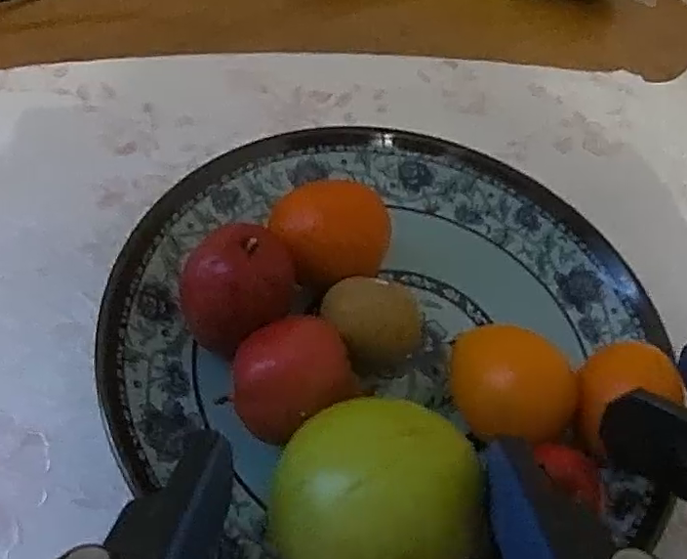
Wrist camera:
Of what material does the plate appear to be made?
Glazed ceramic or porcelain, apparently
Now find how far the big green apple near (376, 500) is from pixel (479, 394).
They're about 5.1 cm apart.
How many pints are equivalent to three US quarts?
Six US pints
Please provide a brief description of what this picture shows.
The picture shows a patterned, dark-rimmed plate of assorted round fruits on a pale floral surface, with the dark fingers of a gripper positioned around one of the fruits.
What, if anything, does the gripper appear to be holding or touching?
A yellowish-green round fruit
